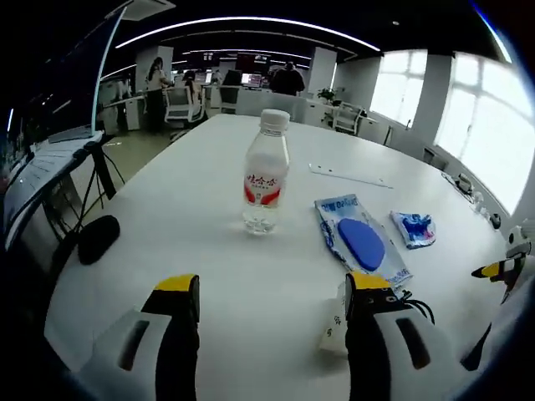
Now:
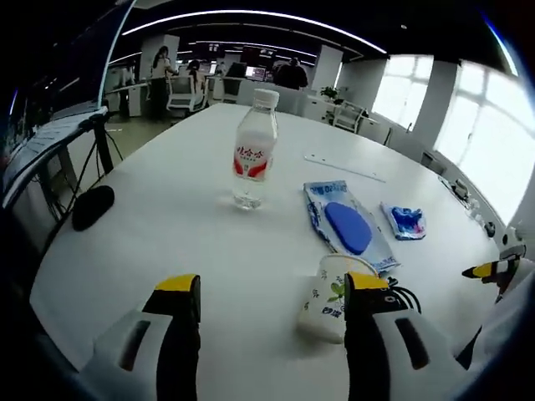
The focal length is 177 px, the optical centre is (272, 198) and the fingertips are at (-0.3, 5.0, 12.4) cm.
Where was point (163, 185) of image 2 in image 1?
[169, 212]
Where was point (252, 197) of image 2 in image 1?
[264, 221]
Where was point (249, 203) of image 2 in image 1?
[261, 227]
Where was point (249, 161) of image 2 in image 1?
[261, 189]
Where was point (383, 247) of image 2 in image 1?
[396, 260]
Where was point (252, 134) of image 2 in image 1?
[261, 158]
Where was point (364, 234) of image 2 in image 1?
[377, 248]
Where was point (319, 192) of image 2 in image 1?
[331, 209]
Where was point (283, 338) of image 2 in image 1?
[303, 361]
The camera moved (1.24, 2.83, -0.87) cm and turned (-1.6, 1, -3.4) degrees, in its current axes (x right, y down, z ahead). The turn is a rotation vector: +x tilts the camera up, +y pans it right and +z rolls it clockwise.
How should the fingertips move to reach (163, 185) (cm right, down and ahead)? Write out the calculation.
Match in image 1: (169, 212)
Lens distortion: too large to triangulate
Estimated depth ≈ 27.5 cm
Right of the camera ≈ -19.7 cm
Down from the camera ≈ -2.3 cm
From the fingertips = (right, down, depth) - fingertips = (-19.7, -2.3, 27.5) - (-0.3, 5.0, 12.4) = (-19.4, -7.3, 15.1) cm
Between the fingers? no
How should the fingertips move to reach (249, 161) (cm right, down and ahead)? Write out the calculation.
Match in image 1: (261, 189)
Lens distortion: small
Corrected for the turn = (261, 189) rotated by (1.6, -1, 3.4) degrees = (259, 183)
Disparity in y = 183 - 161 = 22 px
Pixels from centre = 183 - 198 = -15 px
Depth = (focal length · move down - pixels from centre · move ahead) / disparity = (177 · 2.83 - (-15) · (-0.87)) / 22 = (500.91 - 13.05) / 22 = 487.86 / 22 = 22.2 cm
Right of the camera ≈ -3.0 cm
Down from the camera ≈ -4.8 cm
From the fingertips = (right, down, depth) - fingertips = (-3.0, -4.8, 22.2) - (-0.3, 5.0, 12.4) = (-2.7, -9.8, 9.8) cm
Between the fingers? no
